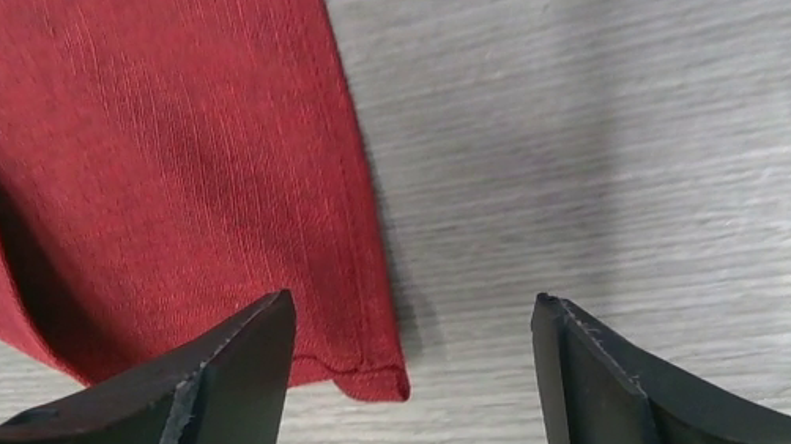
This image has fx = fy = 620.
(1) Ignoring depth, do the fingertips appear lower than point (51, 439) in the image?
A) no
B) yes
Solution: A) no
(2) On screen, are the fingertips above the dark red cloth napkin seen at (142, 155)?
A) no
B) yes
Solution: A) no
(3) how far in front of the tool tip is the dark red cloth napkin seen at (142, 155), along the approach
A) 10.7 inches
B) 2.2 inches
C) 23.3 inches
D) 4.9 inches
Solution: B) 2.2 inches
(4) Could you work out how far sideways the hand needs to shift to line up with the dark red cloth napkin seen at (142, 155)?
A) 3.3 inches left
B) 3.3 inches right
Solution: A) 3.3 inches left
